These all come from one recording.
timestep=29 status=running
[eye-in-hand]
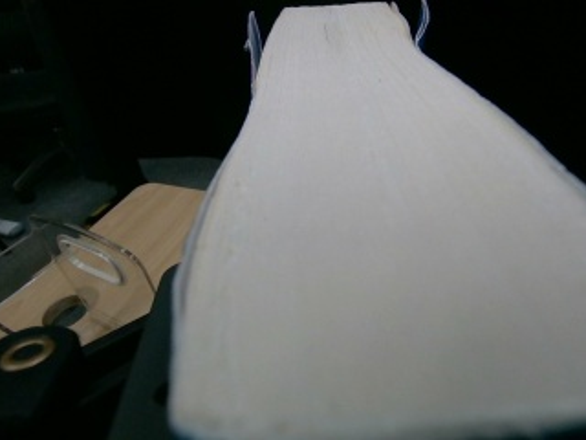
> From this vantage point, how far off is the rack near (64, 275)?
15.4 in
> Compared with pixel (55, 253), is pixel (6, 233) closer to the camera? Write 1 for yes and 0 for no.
0
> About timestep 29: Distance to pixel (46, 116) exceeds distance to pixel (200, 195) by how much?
41.8 in
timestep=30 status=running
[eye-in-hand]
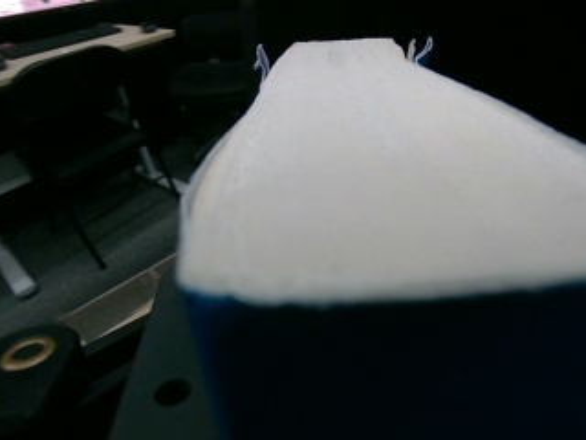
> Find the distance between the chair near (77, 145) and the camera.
61.1 in
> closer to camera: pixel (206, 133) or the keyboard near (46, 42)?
The keyboard near (46, 42)
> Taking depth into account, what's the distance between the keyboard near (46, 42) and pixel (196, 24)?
30.7 in
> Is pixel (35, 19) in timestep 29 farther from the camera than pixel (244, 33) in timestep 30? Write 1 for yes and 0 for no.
0
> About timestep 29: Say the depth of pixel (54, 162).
78.1 in
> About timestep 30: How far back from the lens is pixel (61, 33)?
67.2 in
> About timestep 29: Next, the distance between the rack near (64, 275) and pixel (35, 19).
44.8 in
